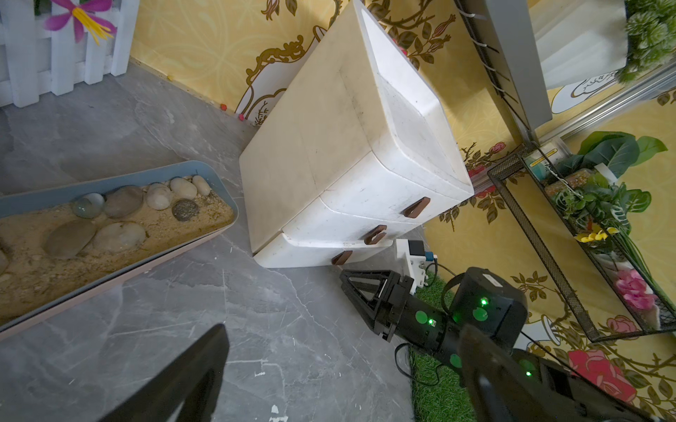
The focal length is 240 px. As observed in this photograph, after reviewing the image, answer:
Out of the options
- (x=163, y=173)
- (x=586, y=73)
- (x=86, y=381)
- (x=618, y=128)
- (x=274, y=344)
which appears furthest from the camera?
(x=618, y=128)

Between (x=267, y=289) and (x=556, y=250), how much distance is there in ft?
2.44

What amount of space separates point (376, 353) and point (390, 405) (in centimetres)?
7.1

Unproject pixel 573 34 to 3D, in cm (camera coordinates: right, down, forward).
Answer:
(30.7, -21.0, 30.9)

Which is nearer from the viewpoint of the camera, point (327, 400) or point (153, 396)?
point (153, 396)

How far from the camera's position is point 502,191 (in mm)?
700

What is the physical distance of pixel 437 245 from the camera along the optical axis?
2.888ft

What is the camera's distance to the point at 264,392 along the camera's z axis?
0.27 metres

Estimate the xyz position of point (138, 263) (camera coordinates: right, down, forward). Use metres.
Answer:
(-0.177, 0.048, 0.208)

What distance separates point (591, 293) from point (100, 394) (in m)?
0.89

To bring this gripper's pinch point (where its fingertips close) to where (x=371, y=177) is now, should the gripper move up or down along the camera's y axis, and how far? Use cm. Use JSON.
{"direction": "up", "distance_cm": 7.5}

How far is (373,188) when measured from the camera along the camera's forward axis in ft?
0.78

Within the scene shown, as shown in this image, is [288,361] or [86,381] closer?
[86,381]

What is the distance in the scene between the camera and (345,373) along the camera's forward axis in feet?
1.16

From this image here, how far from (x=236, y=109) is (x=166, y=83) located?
0.398ft

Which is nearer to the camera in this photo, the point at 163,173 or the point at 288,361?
the point at 163,173

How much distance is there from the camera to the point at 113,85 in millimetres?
312

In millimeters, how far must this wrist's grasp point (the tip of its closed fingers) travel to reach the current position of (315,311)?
295

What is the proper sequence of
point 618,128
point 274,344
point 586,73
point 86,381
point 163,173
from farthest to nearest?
point 618,128, point 586,73, point 274,344, point 163,173, point 86,381

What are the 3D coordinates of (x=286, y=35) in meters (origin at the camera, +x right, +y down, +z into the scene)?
(-0.089, -0.262, 0.389)

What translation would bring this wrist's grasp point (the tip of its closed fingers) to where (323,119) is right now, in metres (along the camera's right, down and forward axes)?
(-0.018, -0.139, 0.166)

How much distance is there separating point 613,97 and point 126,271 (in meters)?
1.03

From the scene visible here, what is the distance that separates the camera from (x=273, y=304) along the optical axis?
0.33m

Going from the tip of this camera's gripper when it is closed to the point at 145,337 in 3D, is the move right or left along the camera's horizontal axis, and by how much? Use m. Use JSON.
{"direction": "left", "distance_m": 0.184}

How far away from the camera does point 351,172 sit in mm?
224

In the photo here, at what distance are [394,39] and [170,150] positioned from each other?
0.41 meters

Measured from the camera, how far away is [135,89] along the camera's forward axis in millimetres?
331
